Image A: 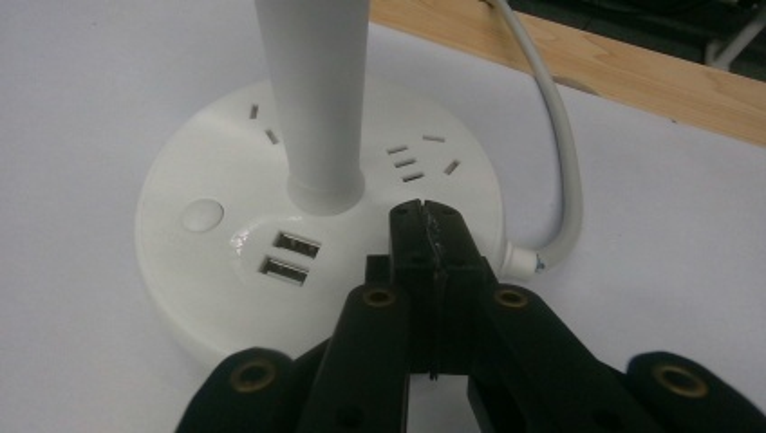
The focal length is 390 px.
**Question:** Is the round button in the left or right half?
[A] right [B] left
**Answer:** B

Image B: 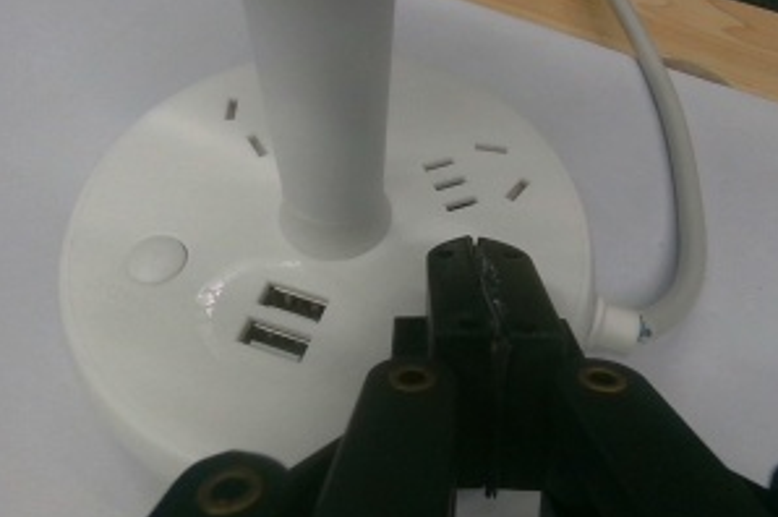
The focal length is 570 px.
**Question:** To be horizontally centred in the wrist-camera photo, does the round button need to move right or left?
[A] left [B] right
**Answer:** B

